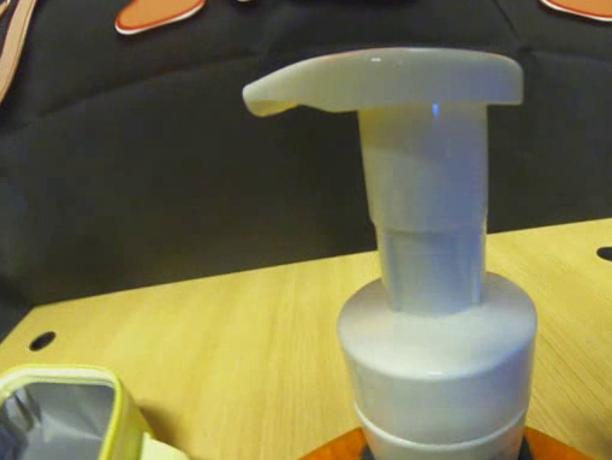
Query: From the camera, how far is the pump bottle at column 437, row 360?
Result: 7.0 centimetres
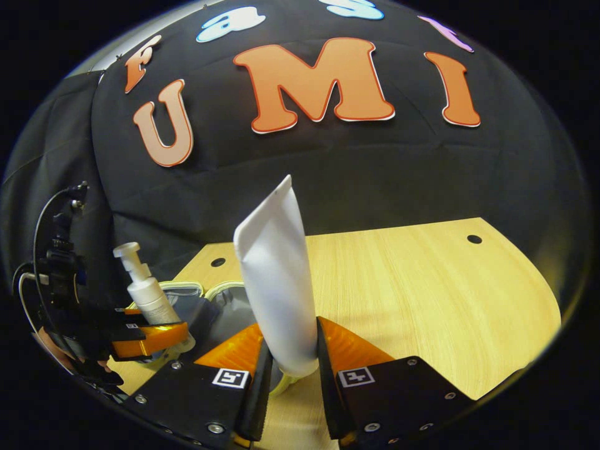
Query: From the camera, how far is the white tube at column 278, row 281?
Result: 8.4 centimetres
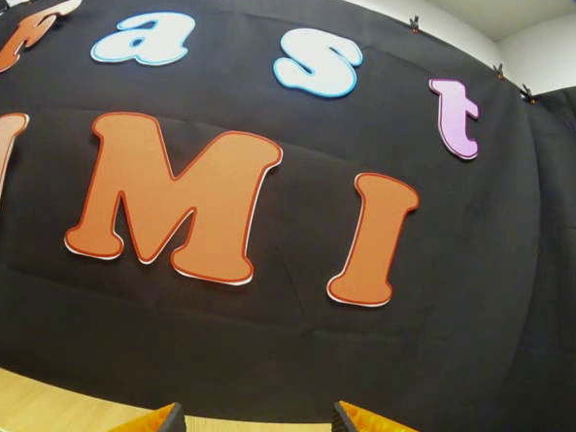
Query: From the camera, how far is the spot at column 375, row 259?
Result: 61.0 centimetres
